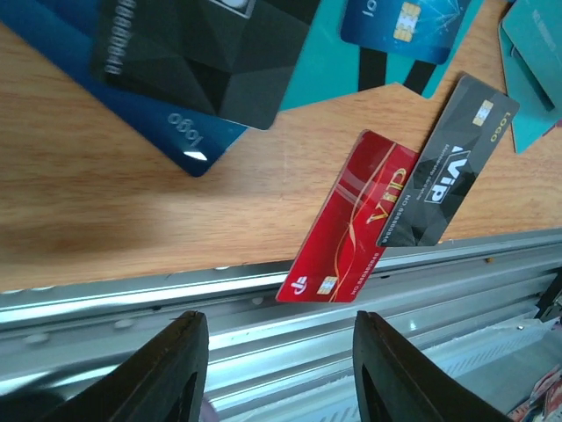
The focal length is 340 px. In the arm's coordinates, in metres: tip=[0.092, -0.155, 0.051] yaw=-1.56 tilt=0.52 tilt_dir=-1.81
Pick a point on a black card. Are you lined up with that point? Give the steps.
Black card: at (477, 116)
Where the gripper would land: (222, 240)
Error right in the picture ≈ 0.124 m
Error up in the picture ≈ 0.031 m
Picture right, in the arm's axes = (cos(yaw), sin(yaw)) = (cos(-1.56), sin(-1.56)) = (0.011, -1.000)
Picture up, in the arm's axes = (-sin(yaw), cos(yaw)) = (1.000, 0.011)
Move = error right × picture right + error up × picture up = 0.124 × (0.011, -1.000) + 0.031 × (1.000, 0.011) = (0.032, -0.124) m
Target = tip + move = (0.092, -0.155) + (0.032, -0.124) = (0.124, -0.279) m
Distance to move = √(0.032² + (-0.124)²) = 0.128 m
Lined up (within 0.02 m)? 0.128 ≥ 0.02, so no
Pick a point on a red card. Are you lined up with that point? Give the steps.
Red card: at (338, 255)
Where the gripper would land: (222, 240)
Error right in the picture ≈ 0.055 m
Error up in the picture ≈ -0.028 m
Picture right, in the arm's axes = (cos(yaw), sin(yaw)) = (cos(-1.56), sin(-1.56)) = (0.011, -1.000)
Picture up, in the arm's axes = (-sin(yaw), cos(yaw)) = (1.000, 0.011)
Move = error right × picture right + error up × picture up = 0.055 × (0.011, -1.000) + (-0.028) × (1.000, 0.011) = (-0.027, -0.055) m
Target = tip + move = (0.092, -0.155) + (-0.027, -0.055) = (0.065, -0.210) m
Distance to move = √((-0.027)² + (-0.055)²) = 0.061 m
Lined up (within 0.02 m)? 0.061 ≥ 0.02, so no
